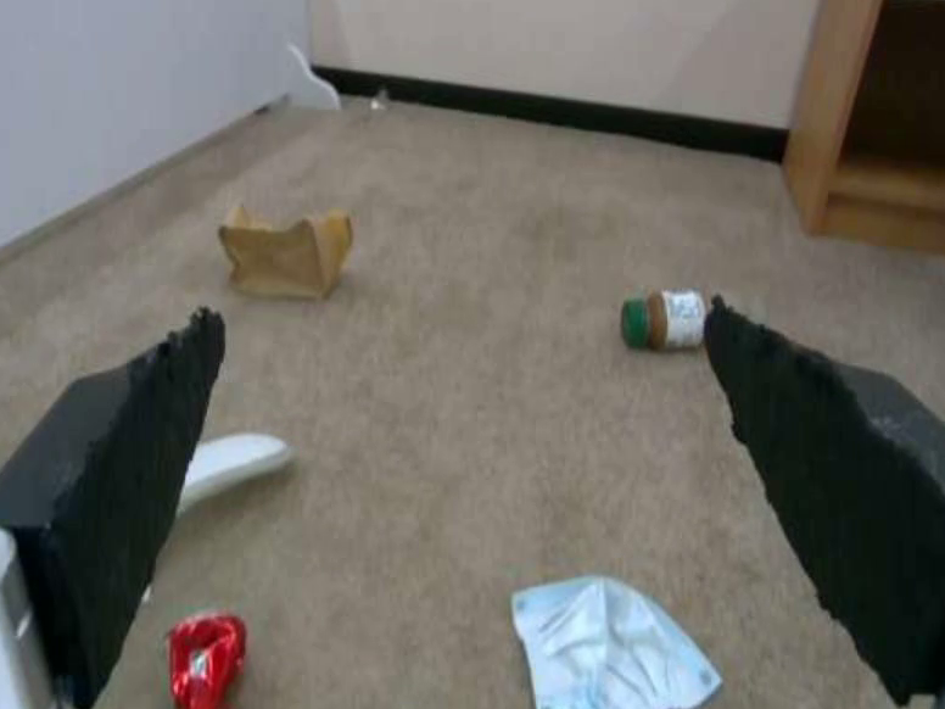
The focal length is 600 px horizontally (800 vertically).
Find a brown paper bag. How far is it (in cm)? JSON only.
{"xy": [286, 251], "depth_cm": 75.9}
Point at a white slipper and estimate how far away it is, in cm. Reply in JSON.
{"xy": [231, 465], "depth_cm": 51.6}
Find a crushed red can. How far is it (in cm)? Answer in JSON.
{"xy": [207, 652], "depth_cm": 38.5}
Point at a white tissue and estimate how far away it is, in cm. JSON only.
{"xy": [615, 647], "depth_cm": 42.0}
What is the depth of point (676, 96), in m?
1.262
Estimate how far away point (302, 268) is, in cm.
77.2
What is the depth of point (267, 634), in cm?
44.6
